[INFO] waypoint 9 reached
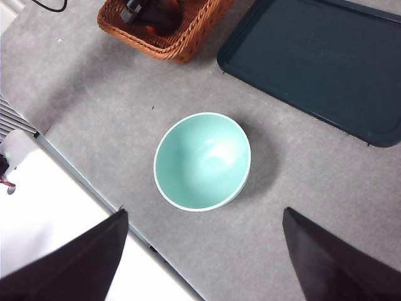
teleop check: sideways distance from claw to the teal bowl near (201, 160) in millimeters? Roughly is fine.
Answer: left: 5
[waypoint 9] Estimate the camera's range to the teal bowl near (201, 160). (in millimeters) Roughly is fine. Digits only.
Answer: 378
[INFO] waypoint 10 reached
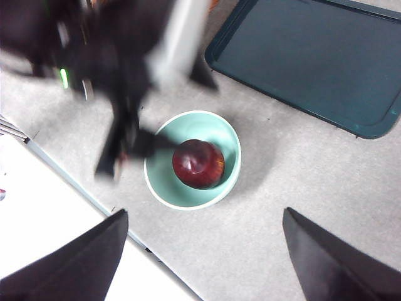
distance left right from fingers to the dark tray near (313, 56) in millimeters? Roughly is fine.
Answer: right: 141
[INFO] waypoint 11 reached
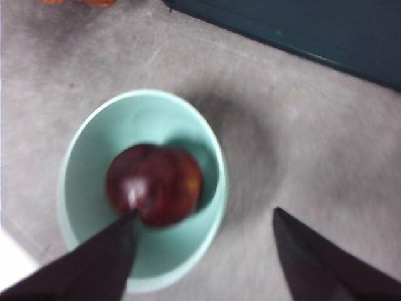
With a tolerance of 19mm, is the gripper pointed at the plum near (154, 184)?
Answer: no
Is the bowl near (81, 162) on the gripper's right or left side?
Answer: left
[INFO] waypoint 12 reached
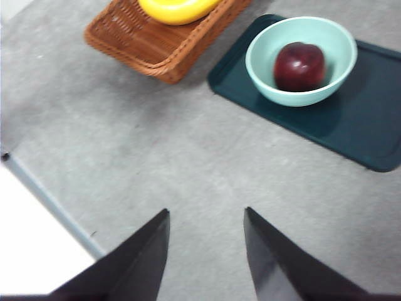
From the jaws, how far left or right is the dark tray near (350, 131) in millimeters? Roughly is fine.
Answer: right: 169
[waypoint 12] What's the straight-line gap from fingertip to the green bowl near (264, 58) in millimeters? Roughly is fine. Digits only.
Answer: 298
